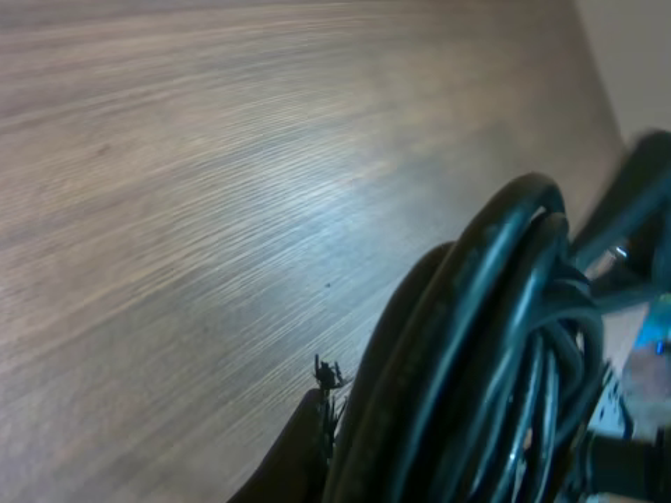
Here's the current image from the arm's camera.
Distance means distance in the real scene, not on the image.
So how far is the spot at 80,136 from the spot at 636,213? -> 26.1 cm
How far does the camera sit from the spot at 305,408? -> 8.3 cm
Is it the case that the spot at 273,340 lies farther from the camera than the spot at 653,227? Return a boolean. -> true
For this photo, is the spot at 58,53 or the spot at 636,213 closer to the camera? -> the spot at 636,213
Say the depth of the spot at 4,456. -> 20.6 cm
